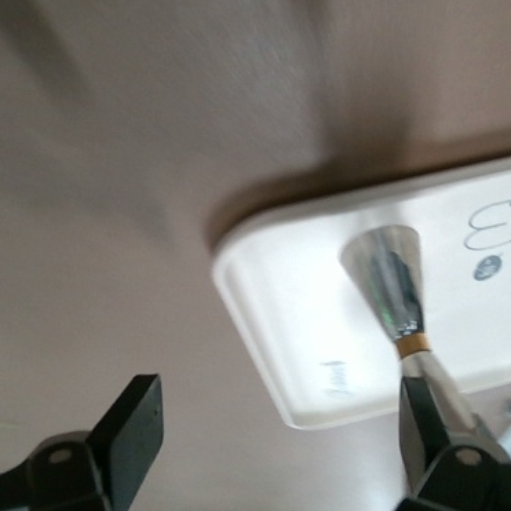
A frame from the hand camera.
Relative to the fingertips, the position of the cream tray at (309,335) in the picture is higher.
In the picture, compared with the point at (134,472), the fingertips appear higher.
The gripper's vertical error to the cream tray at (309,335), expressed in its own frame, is 25 mm down.
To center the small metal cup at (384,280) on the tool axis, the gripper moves 43 mm right and 26 mm up.
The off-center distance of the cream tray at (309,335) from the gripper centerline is 8 mm right.
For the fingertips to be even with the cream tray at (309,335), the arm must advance 162 mm.
